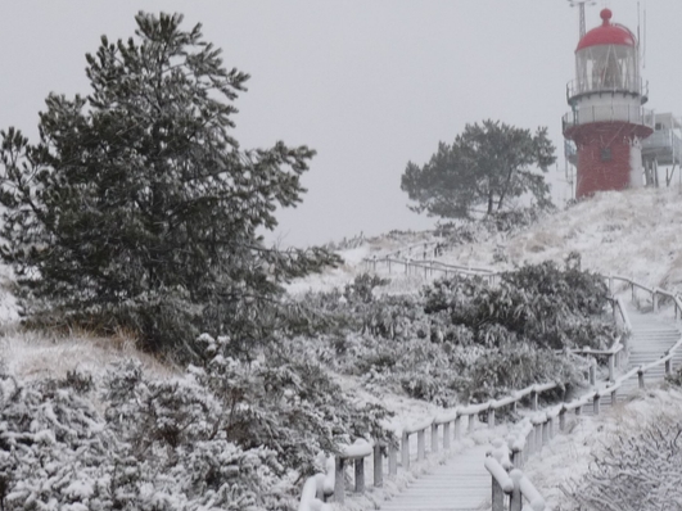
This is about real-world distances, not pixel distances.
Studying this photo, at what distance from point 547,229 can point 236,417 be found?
142 feet

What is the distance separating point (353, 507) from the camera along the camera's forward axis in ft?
41.2

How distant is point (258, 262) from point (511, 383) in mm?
9511

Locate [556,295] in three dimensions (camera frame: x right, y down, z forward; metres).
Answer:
(6.60, 1.28, 33.28)

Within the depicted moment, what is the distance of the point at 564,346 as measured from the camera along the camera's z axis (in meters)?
29.9

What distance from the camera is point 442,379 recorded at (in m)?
24.2

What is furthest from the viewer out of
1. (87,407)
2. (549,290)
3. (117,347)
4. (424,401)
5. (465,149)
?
(465,149)

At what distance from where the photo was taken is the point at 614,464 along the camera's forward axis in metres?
10.8

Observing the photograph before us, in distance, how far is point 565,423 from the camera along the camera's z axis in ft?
69.3

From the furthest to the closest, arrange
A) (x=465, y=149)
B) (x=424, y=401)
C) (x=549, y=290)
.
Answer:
1. (x=465, y=149)
2. (x=549, y=290)
3. (x=424, y=401)

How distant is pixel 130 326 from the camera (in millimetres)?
16383

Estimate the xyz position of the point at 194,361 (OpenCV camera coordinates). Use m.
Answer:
(-2.29, 1.65, 16.40)

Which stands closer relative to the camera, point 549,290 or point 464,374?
point 464,374

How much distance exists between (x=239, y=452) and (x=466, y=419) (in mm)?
10876

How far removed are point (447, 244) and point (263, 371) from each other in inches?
1582

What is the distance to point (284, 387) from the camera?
14.0 metres

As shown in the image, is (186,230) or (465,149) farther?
(465,149)

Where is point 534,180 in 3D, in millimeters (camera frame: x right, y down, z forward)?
(11285, -4322, 63921)

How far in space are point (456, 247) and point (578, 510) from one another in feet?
136

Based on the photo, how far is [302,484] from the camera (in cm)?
1203

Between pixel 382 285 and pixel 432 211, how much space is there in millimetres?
28610

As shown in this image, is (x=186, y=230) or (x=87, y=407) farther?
(x=186, y=230)

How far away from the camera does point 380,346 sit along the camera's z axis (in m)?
26.1
